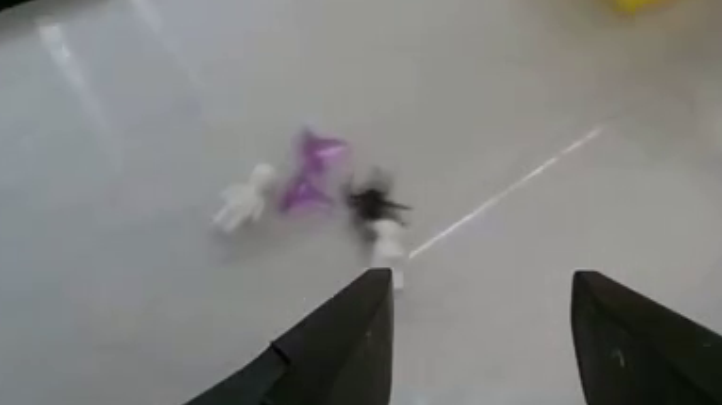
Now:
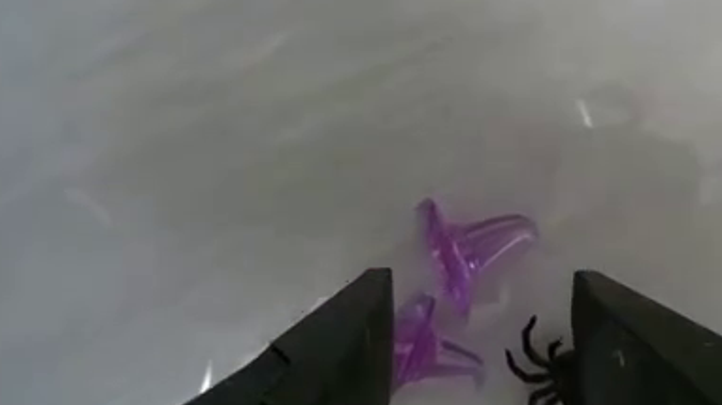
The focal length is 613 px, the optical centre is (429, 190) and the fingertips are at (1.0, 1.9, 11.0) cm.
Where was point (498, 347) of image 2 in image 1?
[337, 194]
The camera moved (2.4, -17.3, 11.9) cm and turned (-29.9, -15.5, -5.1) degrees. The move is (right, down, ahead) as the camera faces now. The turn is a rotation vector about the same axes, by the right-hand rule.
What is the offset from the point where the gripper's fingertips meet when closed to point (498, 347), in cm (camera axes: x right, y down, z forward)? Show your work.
Match in image 1: (337, 194)
Lens distortion: small
With the camera's turn undone = (337, 194) rotated by (29.9, 15.5, 5.1) degrees = (523, -160)
Disparity in y = -160 - 347 = -507 px
Pixels from centre = -160 - 190 = -350 px
Depth = (focal length * move down - pixels from centre * move ahead) / disparity = (613 * (-17.3) - (-350) * 11.9) / (-507) = (-10604.9 - (-4165)) / (-507) = -6439.9 / (-507) = 12.7 cm
Right of the camera = (x - centre x) * depth / focal length = (498 - 429) * 12.7 / 613 = 1.4 cm
Down from the camera = (y - centre y) * depth / focal length = (347 - 190) * 12.7 / 613 = 3.3 cm
From the fingertips = (right, down, depth) - fingertips = (1.4, 3.3, 12.7) - (1.0, 1.9, 11.0) = (0.4, 1.4, 1.7) cm
If I closed now, would that point be between the fingertips? no
